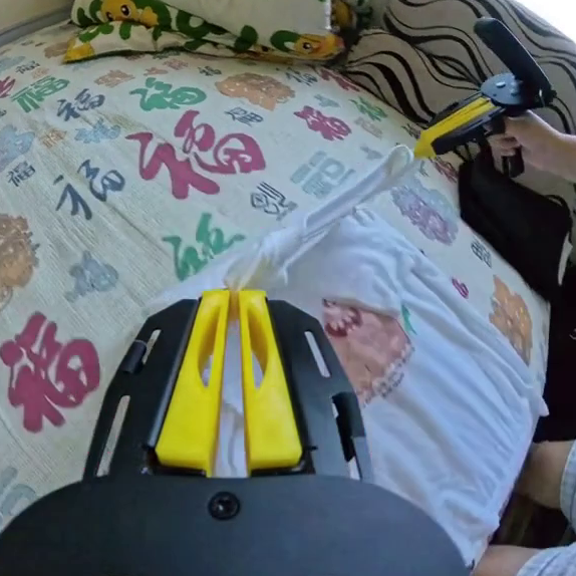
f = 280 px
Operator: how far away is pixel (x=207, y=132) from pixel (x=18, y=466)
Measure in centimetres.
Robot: approx 58 centimeters
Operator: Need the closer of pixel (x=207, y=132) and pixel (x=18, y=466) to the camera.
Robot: Pixel (x=18, y=466).
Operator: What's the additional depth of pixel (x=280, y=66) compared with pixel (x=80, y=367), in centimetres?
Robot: Close to 46 centimeters.
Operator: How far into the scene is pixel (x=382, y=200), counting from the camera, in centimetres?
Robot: 51 centimeters, roughly.
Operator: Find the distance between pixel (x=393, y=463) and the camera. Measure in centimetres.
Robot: The depth is 31 centimeters.
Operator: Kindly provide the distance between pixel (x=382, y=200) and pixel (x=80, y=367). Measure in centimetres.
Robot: The distance is about 54 centimeters.
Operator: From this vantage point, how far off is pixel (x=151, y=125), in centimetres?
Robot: It's about 42 centimeters away.
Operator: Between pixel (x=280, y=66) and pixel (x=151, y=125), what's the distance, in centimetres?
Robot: Somewhere around 52 centimeters.
